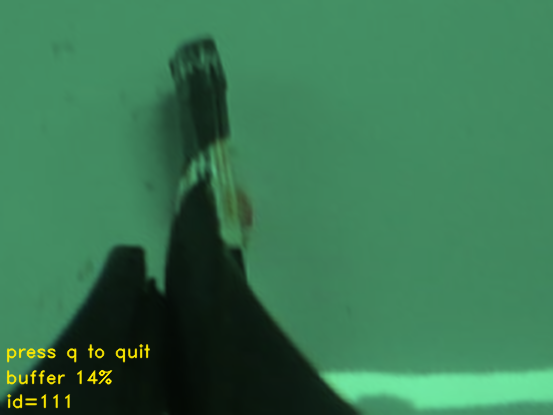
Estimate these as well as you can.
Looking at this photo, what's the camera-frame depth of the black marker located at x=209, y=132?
36.6 cm
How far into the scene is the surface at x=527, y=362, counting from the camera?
36.9 cm
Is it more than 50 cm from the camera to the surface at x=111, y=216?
Nope
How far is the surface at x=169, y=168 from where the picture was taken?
37.5 cm
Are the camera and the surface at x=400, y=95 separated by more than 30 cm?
Yep
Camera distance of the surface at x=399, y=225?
37.7 cm
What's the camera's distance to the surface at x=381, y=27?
39.4 cm
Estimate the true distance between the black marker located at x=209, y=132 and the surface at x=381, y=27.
8.9 cm
